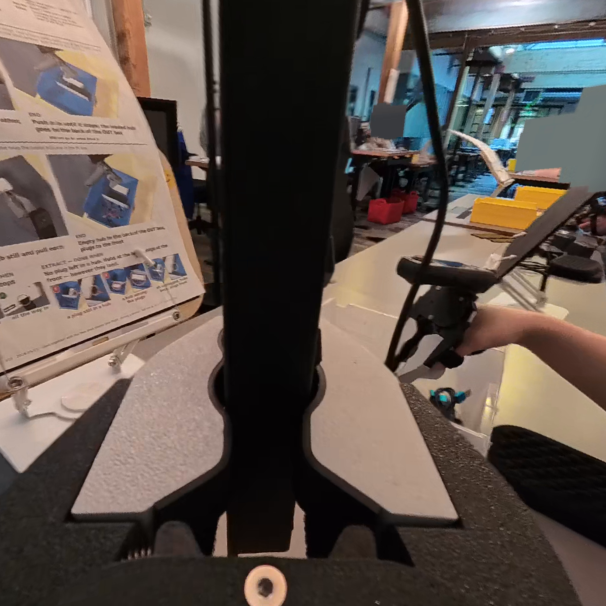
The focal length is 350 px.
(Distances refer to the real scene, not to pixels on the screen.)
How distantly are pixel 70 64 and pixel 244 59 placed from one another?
48.7 centimetres

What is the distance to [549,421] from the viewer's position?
0.561 metres

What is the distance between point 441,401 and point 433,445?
0.522m

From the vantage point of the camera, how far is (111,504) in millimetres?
56

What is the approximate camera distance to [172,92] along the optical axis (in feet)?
16.114

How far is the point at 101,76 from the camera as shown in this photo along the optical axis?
0.428 metres

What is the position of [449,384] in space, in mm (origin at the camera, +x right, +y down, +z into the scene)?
(236, 139, 589)

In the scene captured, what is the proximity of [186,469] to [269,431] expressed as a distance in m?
0.025

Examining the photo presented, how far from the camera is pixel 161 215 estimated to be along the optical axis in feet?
1.513

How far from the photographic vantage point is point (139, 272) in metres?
0.427

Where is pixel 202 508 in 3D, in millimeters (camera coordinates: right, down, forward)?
(-20, 41, 64)

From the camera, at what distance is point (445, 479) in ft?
0.225

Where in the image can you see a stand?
[86,373]

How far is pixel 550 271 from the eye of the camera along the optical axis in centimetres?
134.5

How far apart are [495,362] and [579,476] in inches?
6.60

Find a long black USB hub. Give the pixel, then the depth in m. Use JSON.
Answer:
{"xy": [281, 104], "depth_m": 0.059}
